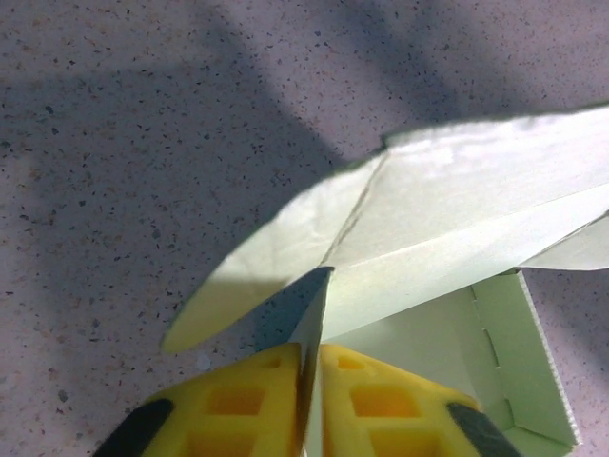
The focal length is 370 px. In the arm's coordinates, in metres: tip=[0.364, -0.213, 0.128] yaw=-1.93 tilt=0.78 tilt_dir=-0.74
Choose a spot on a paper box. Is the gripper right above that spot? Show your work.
Paper box: pixel (449, 327)
Going straight down, the gripper lands at: (236, 338)
Gap right in the image ≈ 0.135 m
Gap up in the image ≈ 0.006 m
Image right, in the arm's axes = (cos(yaw), sin(yaw)) = (cos(-1.93), sin(-1.93)) = (-0.352, -0.936)
Image up, in the arm's axes = (-sin(yaw), cos(yaw)) = (0.936, -0.352)
Move = gap right * image right + gap up * image up = 0.135 * (-0.352, -0.936) + 0.006 * (0.936, -0.352) = (-0.042, -0.128) m
Goal = tip + move = (0.364, -0.213) + (-0.042, -0.128) = (0.322, -0.341) m
Length of the move = sqrt((-0.042)^2 + (-0.128)^2) = 0.135 m
Lined up (within 0.02 m)? 0.135 >= 0.02, so no
